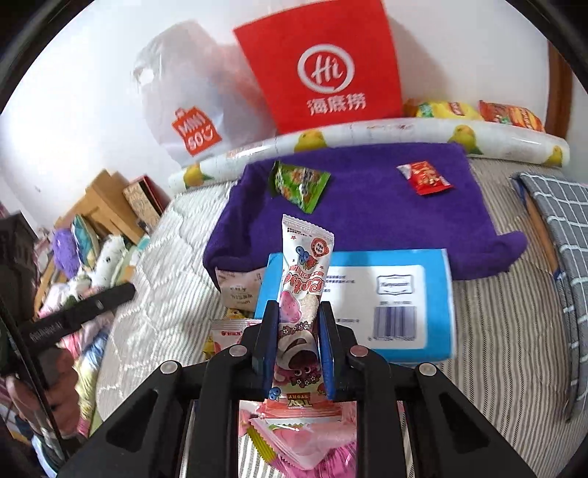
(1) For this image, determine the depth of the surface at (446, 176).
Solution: 25.6 centimeters, roughly.
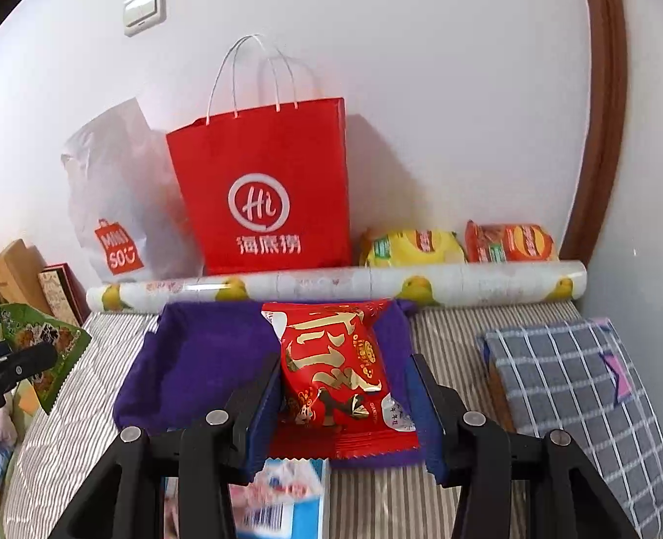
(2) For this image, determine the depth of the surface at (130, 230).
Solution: 38.0 centimeters, roughly.
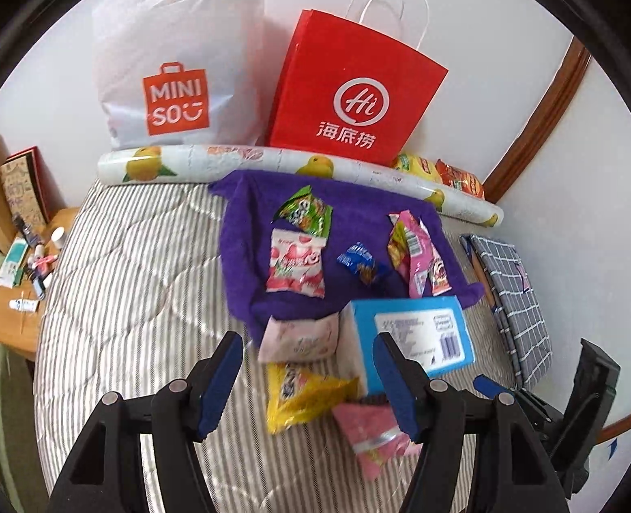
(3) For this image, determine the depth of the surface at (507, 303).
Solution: 34.7 centimeters, roughly.
